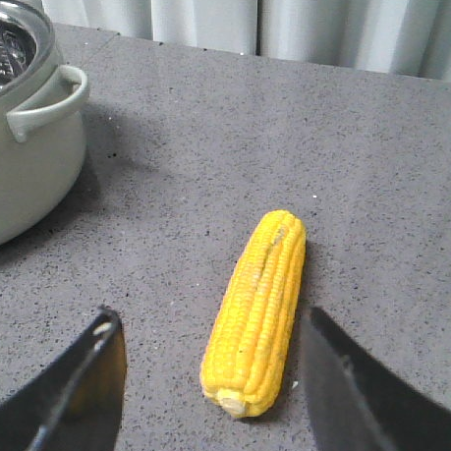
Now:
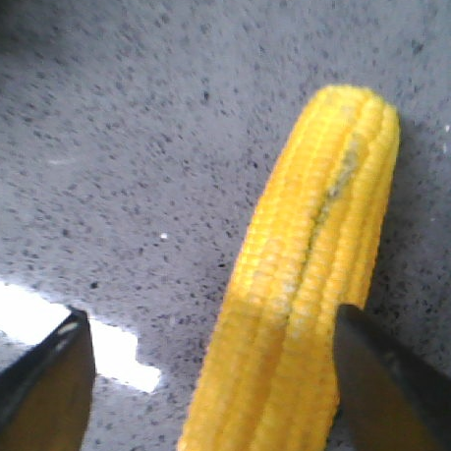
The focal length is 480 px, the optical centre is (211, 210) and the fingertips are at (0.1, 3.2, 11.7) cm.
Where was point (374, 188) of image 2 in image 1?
[294, 245]
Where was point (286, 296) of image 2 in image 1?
[254, 284]
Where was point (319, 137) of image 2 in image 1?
[266, 226]
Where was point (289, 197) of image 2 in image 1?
[254, 247]
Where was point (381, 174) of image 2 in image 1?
[297, 242]
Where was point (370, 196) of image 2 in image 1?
[292, 247]
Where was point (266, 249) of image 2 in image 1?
[243, 267]
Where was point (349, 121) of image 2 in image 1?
[279, 219]
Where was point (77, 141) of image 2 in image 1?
[136, 252]
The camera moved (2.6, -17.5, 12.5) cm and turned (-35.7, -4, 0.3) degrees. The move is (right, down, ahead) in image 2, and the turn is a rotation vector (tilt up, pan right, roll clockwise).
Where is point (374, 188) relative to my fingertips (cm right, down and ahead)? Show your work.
Match in image 1: (294, 245)
Lens distortion: small
Corrected for the turn = (294, 245) rotated by (35.7, 4, -0.3) degrees = (347, -88)
Parallax in y = -88 - 188 = -276 px
Pixels from centre = -88 - 210 = -298 px
Depth = (focal length · move down - pixels from centre · move ahead) / parallax = (480 · (-17.5) - (-298) · 12.5) / (-276) = (-8400 - (-3725)) / (-276) = -4675 / (-276) = 16.9 cm
Right of the camera = (x - centre x) · depth / focal length = (374 - 211) · 16.9 / 480 = 5.7 cm
Down from the camera = (y - centre y) · depth / focal length = (188 - 210) · 16.9 / 480 = -0.8 cm
Offset = (right, down, depth) - fingertips = (5.7, -0.8, 16.9) - (0.1, 3.2, 11.7) = (5.6, -4.0, 5.2) cm
Would the fingertips close on that exact spot? no
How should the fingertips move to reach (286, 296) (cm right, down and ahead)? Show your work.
Match in image 1: (254, 284)
Lens distortion: small
Corrected for the turn = (254, 284) rotated by (35.7, 4, -0.3) degrees = (295, -35)
Parallax in y = -35 - 296 = -331 px
Pixels from centre = -35 - 210 = -245 px
Depth = (focal length · move down - pixels from centre · move ahead) / parallax = (480 · (-17.5) - (-245) · 12.5) / (-331) = (-8400 - (-3062.5)) / (-331) = -5337.5 / (-331) = 16.1 cm
Right of the camera = (x - centre x) · depth / focal length = (286 - 211) · 16.1 / 480 = 2.5 cm
Down from the camera = (y - centre y) · depth / focal length = (296 - 210) · 16.1 / 480 = 2.9 cm
Offset = (right, down, depth) - fingertips = (2.5, 2.9, 16.1) - (0.1, 3.2, 11.7) = (2.4, -0.3, 4.4) cm
Would the fingertips close on that exact spot? no
